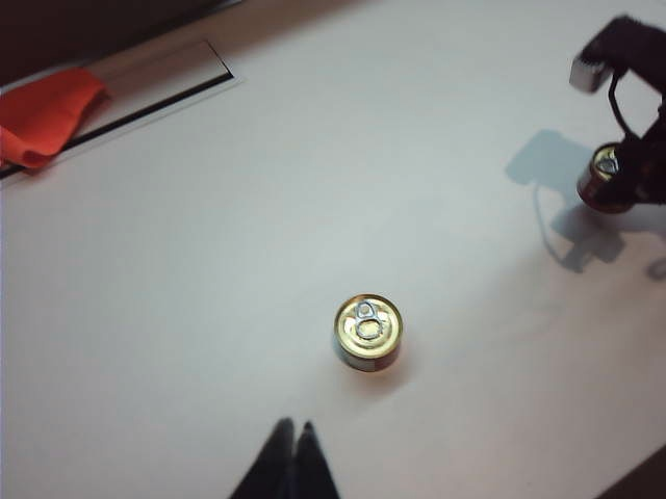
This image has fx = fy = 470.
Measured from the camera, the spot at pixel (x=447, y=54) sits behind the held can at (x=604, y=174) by 0.20 metres.
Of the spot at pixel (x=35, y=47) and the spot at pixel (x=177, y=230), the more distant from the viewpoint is the spot at pixel (x=35, y=47).
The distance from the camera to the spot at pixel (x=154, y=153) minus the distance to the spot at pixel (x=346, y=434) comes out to 0.18 metres.
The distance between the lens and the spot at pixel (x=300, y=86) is 0.58 metres.
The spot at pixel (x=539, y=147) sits 0.50 metres from the camera.
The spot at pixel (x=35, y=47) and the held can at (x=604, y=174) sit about 0.65 metres from each other.
